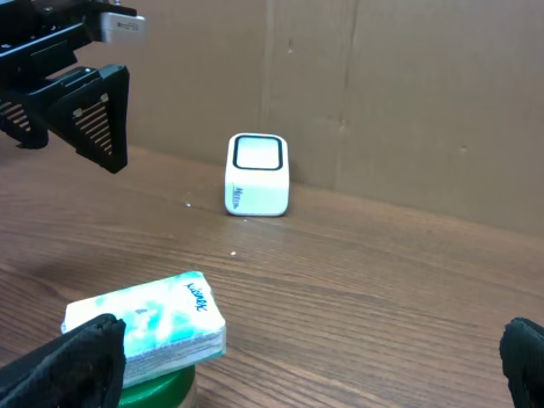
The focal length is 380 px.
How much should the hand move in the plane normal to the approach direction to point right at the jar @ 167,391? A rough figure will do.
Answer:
Left: 78 millimeters and down: 95 millimeters
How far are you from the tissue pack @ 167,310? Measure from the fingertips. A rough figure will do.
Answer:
142 millimeters
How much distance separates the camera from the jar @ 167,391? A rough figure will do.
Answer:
188 millimeters
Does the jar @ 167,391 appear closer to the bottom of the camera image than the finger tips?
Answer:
Yes
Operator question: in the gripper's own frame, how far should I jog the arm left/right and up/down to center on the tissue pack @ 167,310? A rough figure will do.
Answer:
Left: 85 millimeters and down: 70 millimeters
